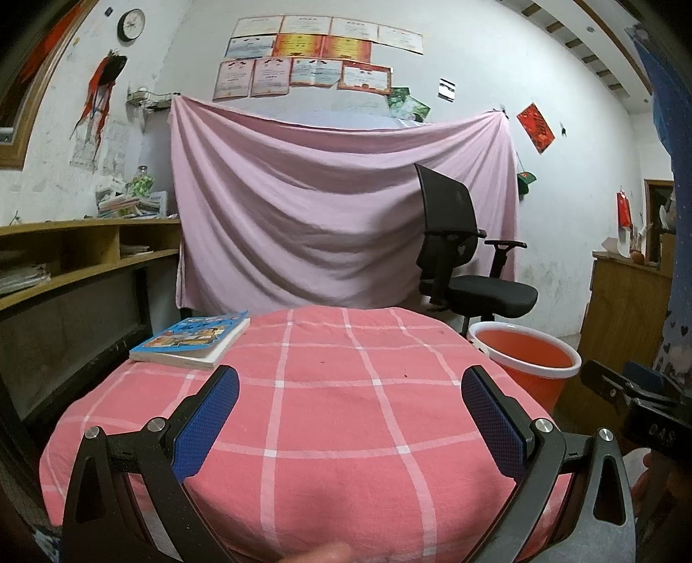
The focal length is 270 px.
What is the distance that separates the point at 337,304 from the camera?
123.6cm

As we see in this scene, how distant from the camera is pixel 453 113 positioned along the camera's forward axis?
3.862 ft

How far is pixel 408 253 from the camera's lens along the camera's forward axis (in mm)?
1261

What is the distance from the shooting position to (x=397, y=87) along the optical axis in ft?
3.626

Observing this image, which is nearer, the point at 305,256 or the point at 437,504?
the point at 437,504

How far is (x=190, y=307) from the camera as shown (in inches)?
43.86

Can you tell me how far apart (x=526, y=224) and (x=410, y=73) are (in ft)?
3.806

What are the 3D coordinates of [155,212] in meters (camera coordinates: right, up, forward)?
(-0.862, 0.354, 0.923)

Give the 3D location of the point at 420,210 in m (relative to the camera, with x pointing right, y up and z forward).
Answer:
(0.354, 0.394, 1.217)

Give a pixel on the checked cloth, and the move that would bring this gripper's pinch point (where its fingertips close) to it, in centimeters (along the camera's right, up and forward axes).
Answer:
(328, 415), offset (-1.8, -8.0, 9.7)

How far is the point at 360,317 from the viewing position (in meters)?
0.510

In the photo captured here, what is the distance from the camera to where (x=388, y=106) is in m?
1.128

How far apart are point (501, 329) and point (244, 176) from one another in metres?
1.129

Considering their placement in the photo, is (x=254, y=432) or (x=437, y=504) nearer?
(x=437, y=504)

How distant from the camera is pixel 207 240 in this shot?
1.045 metres

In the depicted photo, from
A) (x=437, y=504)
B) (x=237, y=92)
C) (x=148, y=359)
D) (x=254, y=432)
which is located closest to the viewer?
(x=437, y=504)

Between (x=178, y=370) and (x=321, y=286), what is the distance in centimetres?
95.5

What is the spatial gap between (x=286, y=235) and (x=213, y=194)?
391 mm
